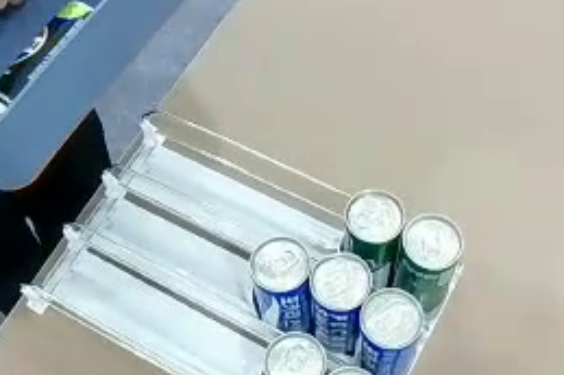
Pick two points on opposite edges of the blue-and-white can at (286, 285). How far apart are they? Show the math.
Physical size: about 4.5 cm
Opposite edges: (253, 285), (308, 285)
Apparent size = 308 - 253 = 55 px
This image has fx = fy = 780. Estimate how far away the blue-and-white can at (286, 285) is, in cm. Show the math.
Depth = focal length * physical size / apparent size = 780 * 4.5 / 55 = 63.8 cm
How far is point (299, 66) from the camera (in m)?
0.89
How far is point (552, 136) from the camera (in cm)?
81.9
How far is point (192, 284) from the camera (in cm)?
80.2
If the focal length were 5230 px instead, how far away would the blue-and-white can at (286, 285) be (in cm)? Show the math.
Depth = focal length * physical size / apparent size = 5230 * 4.5 / 55 = 427.9 cm
